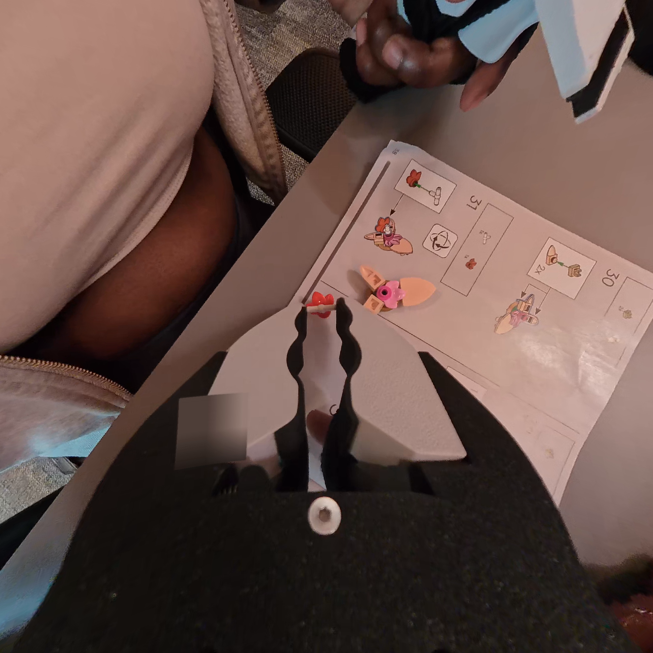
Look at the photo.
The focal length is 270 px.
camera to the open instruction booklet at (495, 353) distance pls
around 6.1 in
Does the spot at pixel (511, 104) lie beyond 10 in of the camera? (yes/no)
no
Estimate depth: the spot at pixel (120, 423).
around 6.4 in
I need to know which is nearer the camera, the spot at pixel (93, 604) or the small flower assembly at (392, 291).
the spot at pixel (93, 604)
